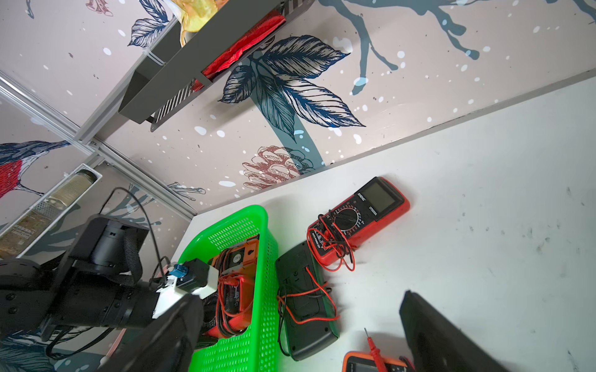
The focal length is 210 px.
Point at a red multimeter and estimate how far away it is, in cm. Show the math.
Pixel: (375, 205)
Endpoints: (311, 250), (397, 189)
Apparent span = sqrt((397 - 311)**2 + (250 - 189)**2) = 105 px
Real span ~ 18.9 cm
Depth = focal length * real span / apparent span = 210 * 18.9 / 105 = 37.8 cm
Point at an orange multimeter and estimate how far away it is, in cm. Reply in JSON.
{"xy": [363, 360], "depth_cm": 25.0}
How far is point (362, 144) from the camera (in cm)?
55.8
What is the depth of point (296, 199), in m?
0.567
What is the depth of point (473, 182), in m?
0.346
